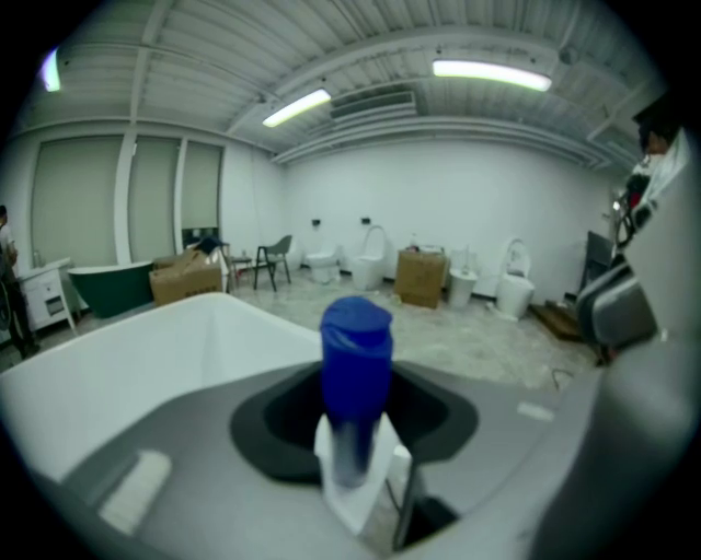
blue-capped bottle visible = Yep.
